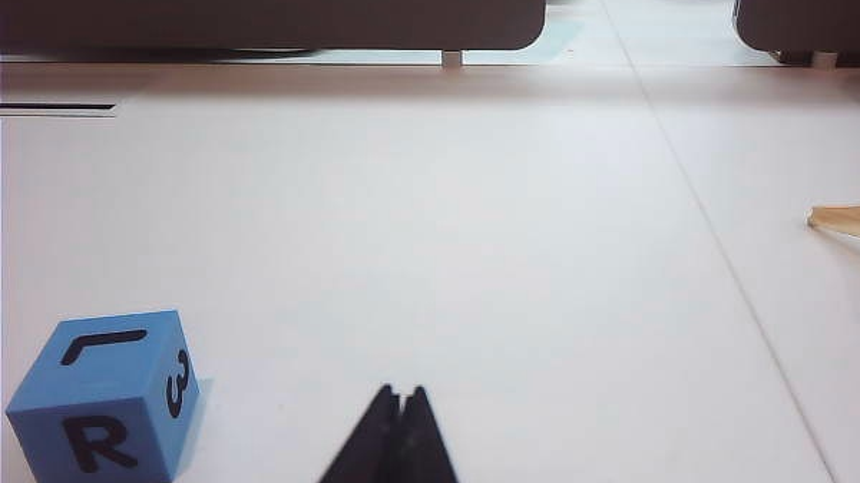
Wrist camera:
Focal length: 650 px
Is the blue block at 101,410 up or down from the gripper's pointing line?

Down.

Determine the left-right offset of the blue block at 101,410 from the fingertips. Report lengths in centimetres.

Left: 13.1 cm.

